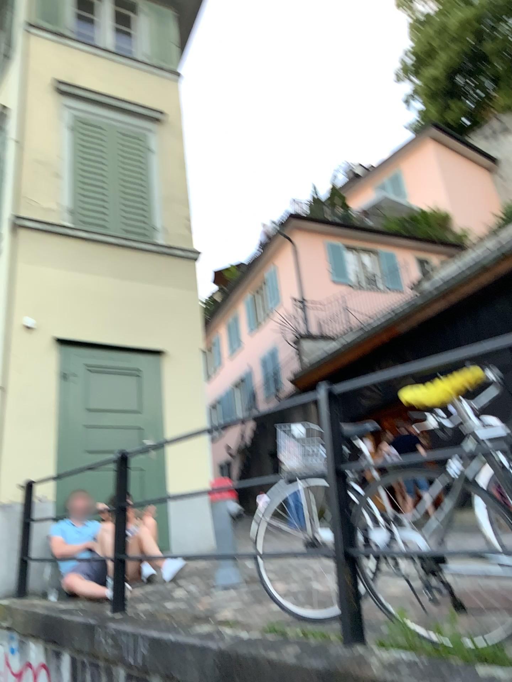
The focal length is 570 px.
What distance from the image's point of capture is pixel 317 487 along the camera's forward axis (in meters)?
2.98

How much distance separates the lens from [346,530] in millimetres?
2793

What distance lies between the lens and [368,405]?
2.21 m

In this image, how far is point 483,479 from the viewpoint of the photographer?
1886 mm

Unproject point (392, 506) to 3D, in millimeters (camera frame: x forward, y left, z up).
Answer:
(2527, -610, -767)

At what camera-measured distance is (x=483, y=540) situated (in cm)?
262

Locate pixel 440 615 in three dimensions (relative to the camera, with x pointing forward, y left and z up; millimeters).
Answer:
(2664, -868, -1322)

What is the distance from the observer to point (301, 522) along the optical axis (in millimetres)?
2971

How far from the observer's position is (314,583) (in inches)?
145

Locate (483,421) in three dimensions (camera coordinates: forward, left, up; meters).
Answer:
(1.83, -0.73, -0.28)

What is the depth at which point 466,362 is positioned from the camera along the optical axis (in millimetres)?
1860

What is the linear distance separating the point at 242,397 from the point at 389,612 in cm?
112

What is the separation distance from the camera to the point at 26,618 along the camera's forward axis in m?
3.77

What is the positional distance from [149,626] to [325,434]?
4.17ft

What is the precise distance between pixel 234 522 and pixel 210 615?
638 millimetres
